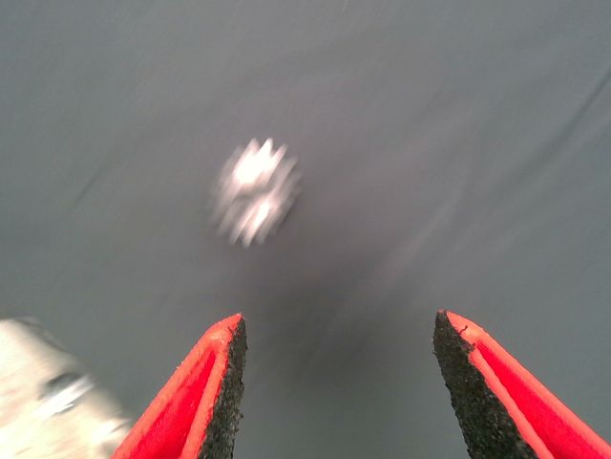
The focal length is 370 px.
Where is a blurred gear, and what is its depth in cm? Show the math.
Position in the image: (257, 189)
Endpoints: (226, 235), (284, 145)
Size in the image = sqrt((284 - 226)^2 + (235 - 145)^2) = 107 px
Actual size: about 6.3 cm
Distance from the camera = focal length * actual size / size in the image = 370 * 6.3 / 107 = 21.8 cm
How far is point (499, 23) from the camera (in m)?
0.196
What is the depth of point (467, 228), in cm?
22.9
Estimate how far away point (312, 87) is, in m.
0.200
